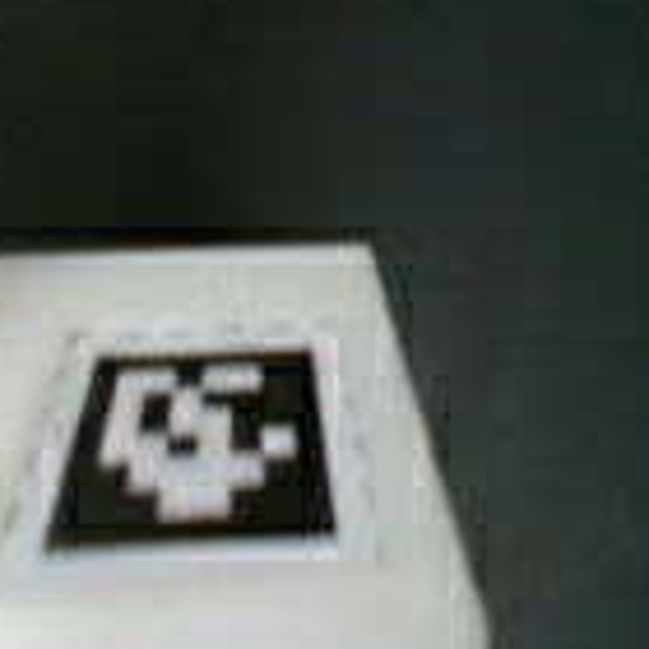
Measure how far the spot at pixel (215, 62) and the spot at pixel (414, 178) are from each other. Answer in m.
0.037 meters
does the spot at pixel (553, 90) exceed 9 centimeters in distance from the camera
yep
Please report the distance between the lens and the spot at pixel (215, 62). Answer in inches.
4.9 inches
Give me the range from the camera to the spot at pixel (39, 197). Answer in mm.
126 millimeters
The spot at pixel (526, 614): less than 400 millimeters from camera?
yep
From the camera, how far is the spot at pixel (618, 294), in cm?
14.2 centimeters
